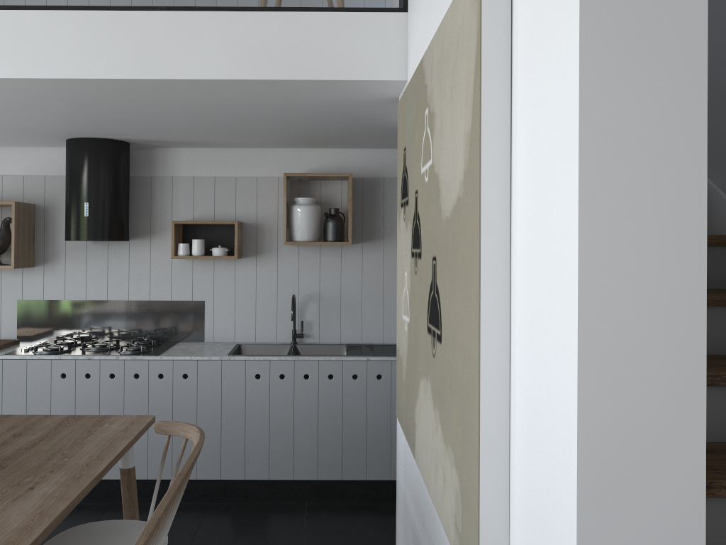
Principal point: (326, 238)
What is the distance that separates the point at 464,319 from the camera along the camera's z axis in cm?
127

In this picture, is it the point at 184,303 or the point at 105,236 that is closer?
the point at 105,236

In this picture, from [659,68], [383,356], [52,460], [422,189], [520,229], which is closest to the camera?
[659,68]

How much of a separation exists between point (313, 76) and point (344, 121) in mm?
919

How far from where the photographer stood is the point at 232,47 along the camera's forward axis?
262cm

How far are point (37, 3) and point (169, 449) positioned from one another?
2658mm

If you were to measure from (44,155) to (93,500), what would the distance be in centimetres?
239

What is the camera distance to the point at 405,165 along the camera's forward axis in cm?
222

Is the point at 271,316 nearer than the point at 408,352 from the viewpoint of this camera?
No

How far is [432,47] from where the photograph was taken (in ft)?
5.45

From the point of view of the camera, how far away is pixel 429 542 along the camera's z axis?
79.1 inches

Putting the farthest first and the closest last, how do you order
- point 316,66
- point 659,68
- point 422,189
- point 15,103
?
point 15,103
point 316,66
point 422,189
point 659,68

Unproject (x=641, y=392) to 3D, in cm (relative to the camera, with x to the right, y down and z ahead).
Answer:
(43, 21, 85)

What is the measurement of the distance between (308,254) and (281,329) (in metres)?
0.58

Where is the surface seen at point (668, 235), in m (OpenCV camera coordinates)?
(0.46, 0.00, 0.85)

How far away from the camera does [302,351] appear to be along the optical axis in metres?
4.39

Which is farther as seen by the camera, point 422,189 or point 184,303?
point 184,303

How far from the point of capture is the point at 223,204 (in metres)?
4.51

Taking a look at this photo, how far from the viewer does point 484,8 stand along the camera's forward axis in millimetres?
1157

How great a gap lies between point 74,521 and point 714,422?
3.34 m

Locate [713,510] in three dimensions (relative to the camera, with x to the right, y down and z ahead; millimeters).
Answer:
(878, 615, 1420)

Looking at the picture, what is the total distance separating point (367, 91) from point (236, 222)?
1.75m

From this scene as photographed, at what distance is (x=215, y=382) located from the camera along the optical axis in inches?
155
